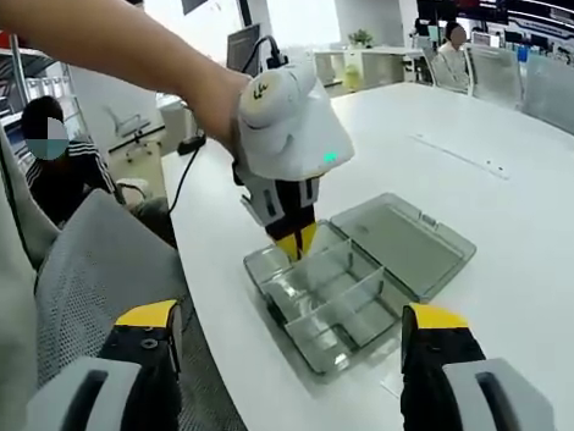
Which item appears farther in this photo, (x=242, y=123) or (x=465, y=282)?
(x=465, y=282)

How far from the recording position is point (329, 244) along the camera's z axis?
0.33 metres

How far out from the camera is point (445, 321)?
0.08 meters

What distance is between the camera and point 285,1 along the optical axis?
364.3 cm

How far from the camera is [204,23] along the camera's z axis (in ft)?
10.58

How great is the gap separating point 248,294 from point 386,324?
0.17 meters

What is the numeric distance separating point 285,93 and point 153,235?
1.106 feet

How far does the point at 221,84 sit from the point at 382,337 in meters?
0.28

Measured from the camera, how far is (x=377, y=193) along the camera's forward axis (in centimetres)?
42.1

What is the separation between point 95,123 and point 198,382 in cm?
457.6

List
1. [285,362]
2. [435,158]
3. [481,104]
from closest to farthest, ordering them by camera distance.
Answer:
1. [285,362]
2. [435,158]
3. [481,104]

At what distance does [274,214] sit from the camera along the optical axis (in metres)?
0.24

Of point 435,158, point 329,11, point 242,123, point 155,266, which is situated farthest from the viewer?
point 329,11

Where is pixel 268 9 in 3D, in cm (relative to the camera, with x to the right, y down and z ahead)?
(-33.6, -380.2, 364.1)

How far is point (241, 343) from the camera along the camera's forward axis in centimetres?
25.4

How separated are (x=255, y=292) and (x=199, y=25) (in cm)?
454.5

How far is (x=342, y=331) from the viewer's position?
0.25 m

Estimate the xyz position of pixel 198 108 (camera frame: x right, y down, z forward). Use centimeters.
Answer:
(-7.5, -8.9, 19.4)

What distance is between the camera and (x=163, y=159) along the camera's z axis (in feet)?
2.44

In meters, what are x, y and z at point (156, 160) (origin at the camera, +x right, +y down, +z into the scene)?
(-1.675, -0.681, 2.963)

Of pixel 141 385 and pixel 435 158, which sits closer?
pixel 141 385

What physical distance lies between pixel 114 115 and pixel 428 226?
454.4 cm

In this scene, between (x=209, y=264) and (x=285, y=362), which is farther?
(x=209, y=264)
